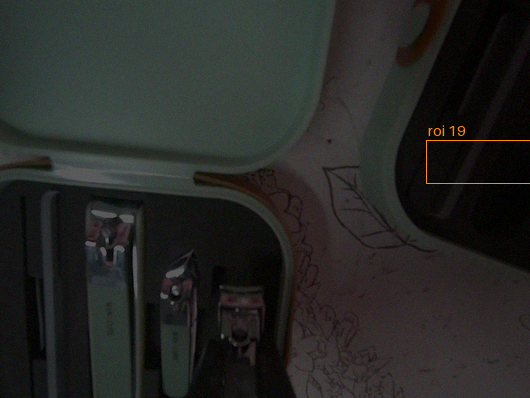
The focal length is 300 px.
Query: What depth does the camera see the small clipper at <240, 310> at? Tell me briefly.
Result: Around 91 mm.
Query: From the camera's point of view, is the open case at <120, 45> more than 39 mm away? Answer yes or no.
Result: yes
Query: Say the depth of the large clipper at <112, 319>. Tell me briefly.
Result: I'd say 99 mm.
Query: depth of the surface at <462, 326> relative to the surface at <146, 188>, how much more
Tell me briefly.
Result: About 40 mm further away.
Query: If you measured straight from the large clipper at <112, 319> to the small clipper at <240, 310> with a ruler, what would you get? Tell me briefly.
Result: Somewhere around 46 mm.
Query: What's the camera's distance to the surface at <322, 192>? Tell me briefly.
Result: 110 mm.
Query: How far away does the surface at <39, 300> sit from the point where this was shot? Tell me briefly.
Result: Around 98 mm.
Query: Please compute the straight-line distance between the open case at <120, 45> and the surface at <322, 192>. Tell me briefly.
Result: It comes to 78 mm.
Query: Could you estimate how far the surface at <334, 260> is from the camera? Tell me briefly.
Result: The surface at <334, 260> sits about 117 mm away.
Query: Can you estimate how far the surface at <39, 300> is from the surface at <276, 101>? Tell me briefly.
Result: Straight line: 102 mm.
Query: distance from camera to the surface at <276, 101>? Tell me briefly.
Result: Approximately 90 mm.
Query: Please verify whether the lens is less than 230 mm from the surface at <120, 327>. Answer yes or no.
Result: yes
